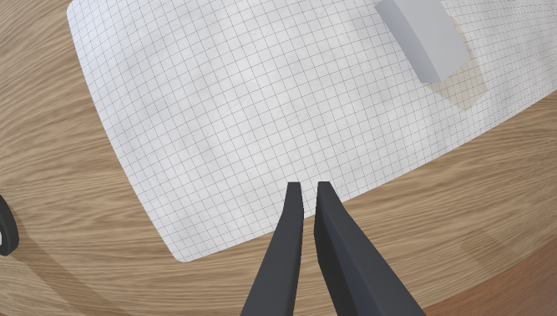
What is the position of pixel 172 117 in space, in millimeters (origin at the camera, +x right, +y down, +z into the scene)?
(-82, -32, 188)

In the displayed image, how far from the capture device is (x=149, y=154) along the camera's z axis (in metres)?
0.193

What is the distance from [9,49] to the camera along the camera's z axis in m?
0.154

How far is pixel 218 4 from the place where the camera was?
17.1 centimetres

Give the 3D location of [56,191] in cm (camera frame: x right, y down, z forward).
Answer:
(-22.4, 3.1, 19.3)

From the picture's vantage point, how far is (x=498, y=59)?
19.3 centimetres

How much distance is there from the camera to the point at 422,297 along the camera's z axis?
10.00 inches

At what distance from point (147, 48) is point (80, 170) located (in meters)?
0.127

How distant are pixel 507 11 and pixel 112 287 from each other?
0.546 m

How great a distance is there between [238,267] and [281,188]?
0.088m

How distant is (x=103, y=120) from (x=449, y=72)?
283 mm

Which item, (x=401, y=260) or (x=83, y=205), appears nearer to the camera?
(x=83, y=205)

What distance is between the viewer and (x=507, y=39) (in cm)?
18.8

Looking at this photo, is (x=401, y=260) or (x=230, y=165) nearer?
(x=230, y=165)

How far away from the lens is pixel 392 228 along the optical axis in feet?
0.739

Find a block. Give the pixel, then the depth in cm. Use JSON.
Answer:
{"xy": [423, 31], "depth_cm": 15.7}

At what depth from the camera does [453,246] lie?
239mm
